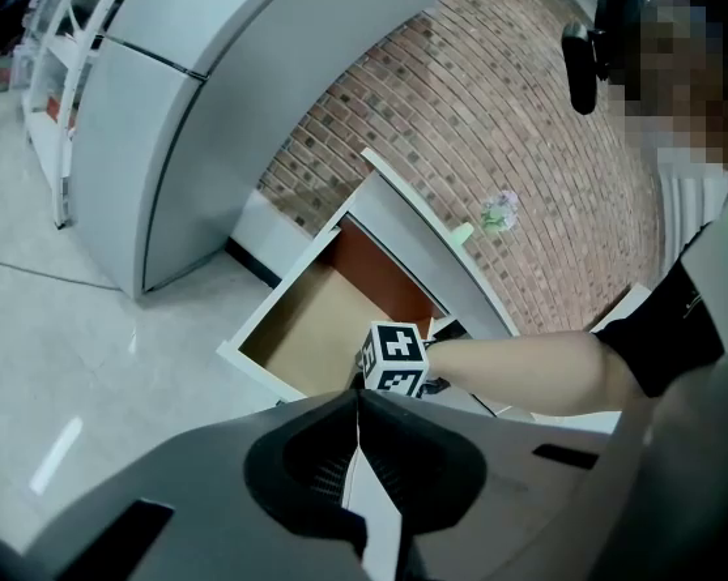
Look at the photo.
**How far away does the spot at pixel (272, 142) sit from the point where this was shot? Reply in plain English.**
The range from the camera to the spot at pixel (272, 142) is 24.3 inches.

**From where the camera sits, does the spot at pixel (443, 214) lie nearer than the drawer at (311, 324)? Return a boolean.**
false

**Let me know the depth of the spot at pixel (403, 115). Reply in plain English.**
The camera sees the spot at pixel (403, 115) at a depth of 25.9 inches.

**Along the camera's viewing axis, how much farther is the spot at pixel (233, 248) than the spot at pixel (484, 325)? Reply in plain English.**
The extra depth of the spot at pixel (233, 248) over the spot at pixel (484, 325) is 20.2 inches.

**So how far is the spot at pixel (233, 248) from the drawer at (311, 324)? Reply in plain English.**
As the crow flies, the spot at pixel (233, 248) to the drawer at (311, 324) is 33.6 inches.

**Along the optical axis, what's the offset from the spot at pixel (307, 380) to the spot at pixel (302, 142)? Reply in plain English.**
In this image, the spot at pixel (302, 142) is behind the spot at pixel (307, 380) by roughly 15.8 inches.

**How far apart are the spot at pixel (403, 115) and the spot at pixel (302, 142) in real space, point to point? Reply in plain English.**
The segment joining the spot at pixel (403, 115) and the spot at pixel (302, 142) has a length of 17.5 inches.

